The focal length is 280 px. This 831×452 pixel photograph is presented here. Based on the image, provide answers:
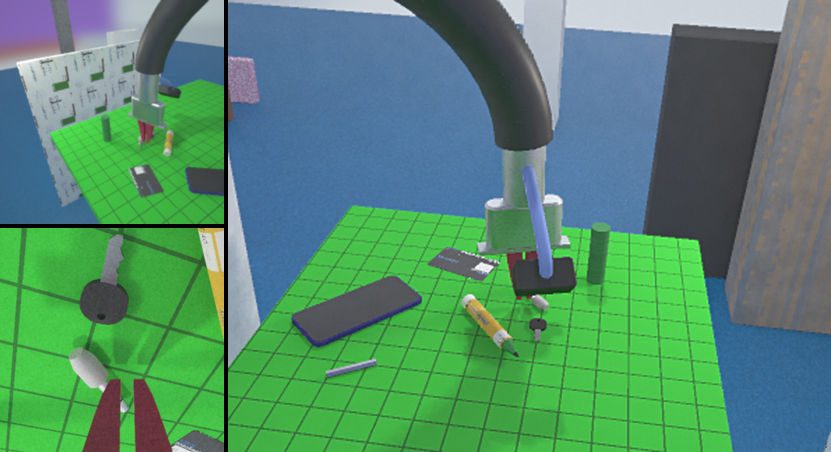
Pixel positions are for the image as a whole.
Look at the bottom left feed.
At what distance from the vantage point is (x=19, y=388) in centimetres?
17.3

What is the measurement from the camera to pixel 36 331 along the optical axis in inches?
5.68

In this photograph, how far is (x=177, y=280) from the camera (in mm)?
120

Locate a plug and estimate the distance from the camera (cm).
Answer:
[91, 371], 14.2 cm

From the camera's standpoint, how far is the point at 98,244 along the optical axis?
4.47 inches

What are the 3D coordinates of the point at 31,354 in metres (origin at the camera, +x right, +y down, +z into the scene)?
(-0.043, 0.008, 0.155)

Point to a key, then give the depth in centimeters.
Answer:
[107,289], 12.2 centimeters

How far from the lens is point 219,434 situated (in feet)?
0.624

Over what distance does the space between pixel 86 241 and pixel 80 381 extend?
8.3cm

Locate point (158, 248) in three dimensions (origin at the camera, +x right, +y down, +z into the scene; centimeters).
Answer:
(1.9, -3.7, 11.2)

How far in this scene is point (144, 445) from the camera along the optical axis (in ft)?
0.368

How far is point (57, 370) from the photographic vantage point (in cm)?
16.1

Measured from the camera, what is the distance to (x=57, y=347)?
150 millimetres
